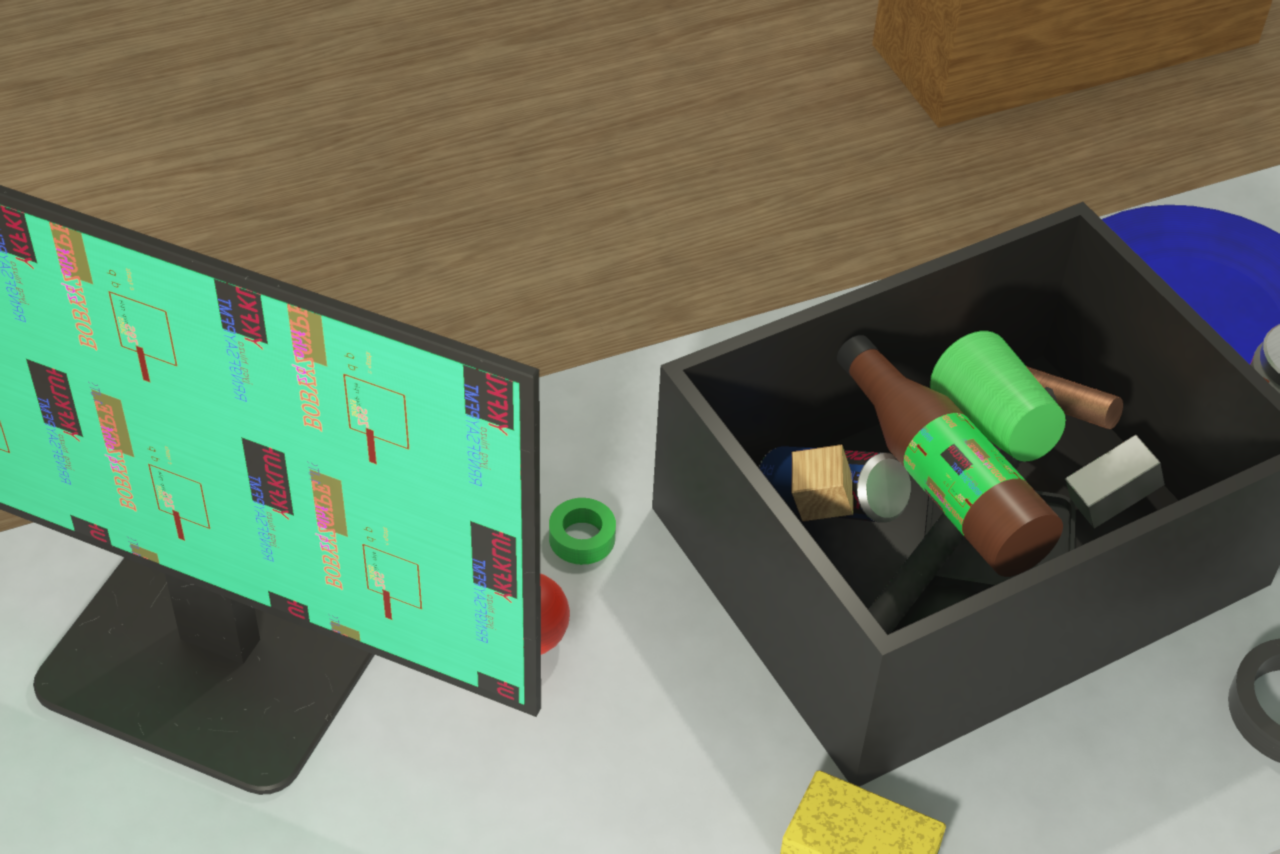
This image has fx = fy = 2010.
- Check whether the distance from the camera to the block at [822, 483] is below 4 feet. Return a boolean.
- false
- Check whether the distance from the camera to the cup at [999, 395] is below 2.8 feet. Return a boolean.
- false
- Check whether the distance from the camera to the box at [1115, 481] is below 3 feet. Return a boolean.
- false
